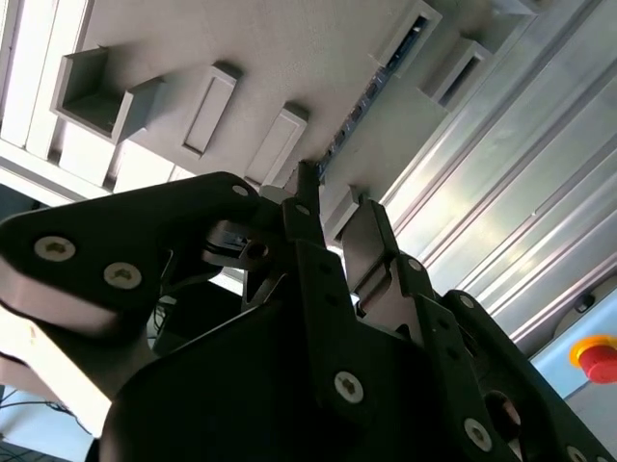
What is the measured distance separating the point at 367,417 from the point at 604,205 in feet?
0.970

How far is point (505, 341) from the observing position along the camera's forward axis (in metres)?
0.111

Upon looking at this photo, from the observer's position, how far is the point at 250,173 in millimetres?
245

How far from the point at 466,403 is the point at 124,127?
21.1 cm

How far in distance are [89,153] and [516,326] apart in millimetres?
371

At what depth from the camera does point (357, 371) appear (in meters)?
0.071

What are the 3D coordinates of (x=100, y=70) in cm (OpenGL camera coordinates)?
(-12.4, 9.4, -22.6)

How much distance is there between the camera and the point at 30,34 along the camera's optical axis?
0.740 feet

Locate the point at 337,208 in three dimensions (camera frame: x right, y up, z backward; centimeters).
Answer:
(2.1, 1.4, -26.5)

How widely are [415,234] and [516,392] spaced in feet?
0.650

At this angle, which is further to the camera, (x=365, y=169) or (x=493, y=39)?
(x=365, y=169)

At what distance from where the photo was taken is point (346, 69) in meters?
0.224

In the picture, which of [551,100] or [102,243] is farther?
[551,100]

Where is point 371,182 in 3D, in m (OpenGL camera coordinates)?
(0.044, 0.031, -0.262)

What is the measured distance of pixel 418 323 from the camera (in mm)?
94

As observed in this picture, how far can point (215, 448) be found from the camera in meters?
0.054

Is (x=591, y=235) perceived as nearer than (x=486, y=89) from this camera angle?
No

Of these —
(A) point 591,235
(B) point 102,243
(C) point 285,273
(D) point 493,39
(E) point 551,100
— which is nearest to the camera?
(B) point 102,243

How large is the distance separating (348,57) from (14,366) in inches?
8.27

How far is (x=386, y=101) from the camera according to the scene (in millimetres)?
233

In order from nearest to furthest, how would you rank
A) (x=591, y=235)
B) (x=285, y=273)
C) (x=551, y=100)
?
1. (x=285, y=273)
2. (x=551, y=100)
3. (x=591, y=235)

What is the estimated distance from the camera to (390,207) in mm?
278

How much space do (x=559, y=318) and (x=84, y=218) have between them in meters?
0.369
